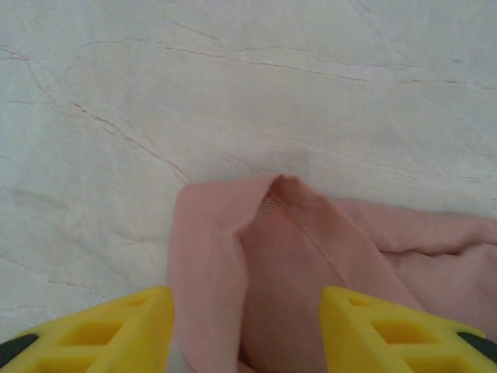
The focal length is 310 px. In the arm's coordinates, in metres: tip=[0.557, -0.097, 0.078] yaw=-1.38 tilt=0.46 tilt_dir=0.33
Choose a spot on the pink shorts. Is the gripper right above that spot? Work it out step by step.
Pink shorts: pixel (272, 256)
Going straight down, the gripper lands at: (253, 263)
Error right in the image ~ 0.009 m
Error up in the image ~ 0.003 m
Image right, in the arm's axes = (cos(yaw), sin(yaw)) = (cos(-1.38), sin(-1.38)) = (0.190, -0.982)
Image up, in the arm's axes = (-sin(yaw), cos(yaw)) = (0.982, 0.190)
Move = error right * image right + error up * image up = 0.009 * (0.190, -0.982) + 0.003 * (0.982, 0.190) = (0.005, -0.008) m
Goal = tip + move = (0.557, -0.097) + (0.005, -0.008) = (0.562, -0.105) m
Length of the move = sqrt(0.005**2 + (-0.008)**2) = 0.009 m
Lined up (within 0.02 m)? 0.009 < 0.02, so yes
